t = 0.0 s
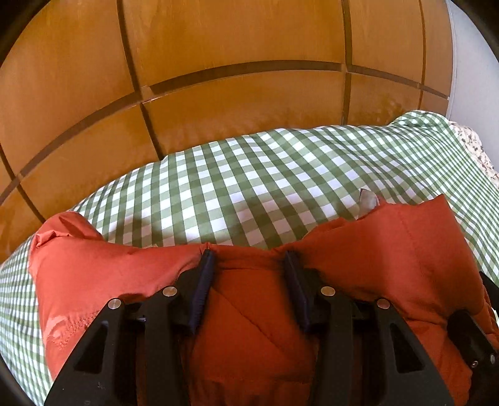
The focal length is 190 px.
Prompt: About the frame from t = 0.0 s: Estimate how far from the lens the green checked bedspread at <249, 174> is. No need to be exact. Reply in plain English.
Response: The distance from the camera to the green checked bedspread at <249, 174> comes out to 244mm.

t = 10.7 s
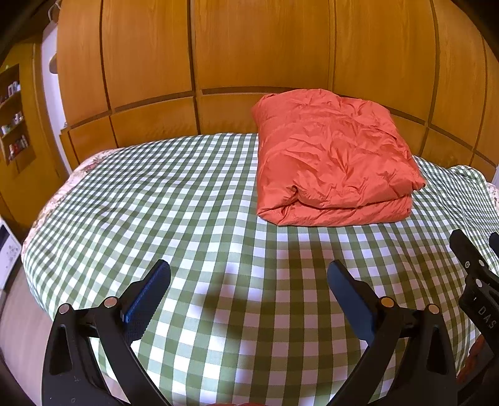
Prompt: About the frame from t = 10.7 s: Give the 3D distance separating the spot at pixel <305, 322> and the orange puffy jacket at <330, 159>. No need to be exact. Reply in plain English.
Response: The spot at pixel <305, 322> and the orange puffy jacket at <330, 159> sit about 196mm from each other.

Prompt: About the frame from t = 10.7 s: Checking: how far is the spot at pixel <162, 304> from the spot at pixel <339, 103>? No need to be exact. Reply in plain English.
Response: A string stretched from the spot at pixel <162, 304> to the spot at pixel <339, 103> would measure 440mm.

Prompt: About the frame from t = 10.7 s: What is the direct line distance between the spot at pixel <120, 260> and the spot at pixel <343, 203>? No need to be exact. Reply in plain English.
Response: From the spot at pixel <120, 260> to the spot at pixel <343, 203> it is 303mm.

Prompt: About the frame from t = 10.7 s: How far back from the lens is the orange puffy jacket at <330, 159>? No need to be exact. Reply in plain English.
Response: The distance between the lens and the orange puffy jacket at <330, 159> is 232mm.

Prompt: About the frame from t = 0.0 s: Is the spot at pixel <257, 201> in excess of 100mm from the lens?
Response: Yes

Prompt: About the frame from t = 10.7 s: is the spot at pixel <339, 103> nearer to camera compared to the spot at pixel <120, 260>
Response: No

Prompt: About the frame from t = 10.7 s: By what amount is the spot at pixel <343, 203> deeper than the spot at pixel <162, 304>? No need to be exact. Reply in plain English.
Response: Along the optical axis, the spot at pixel <343, 203> is offset behind the spot at pixel <162, 304> by 43mm.

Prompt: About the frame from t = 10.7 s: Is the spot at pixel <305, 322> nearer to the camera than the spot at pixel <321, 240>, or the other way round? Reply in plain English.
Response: Out of the spot at pixel <321, 240> and the spot at pixel <305, 322>, closest to the camera is the spot at pixel <305, 322>.

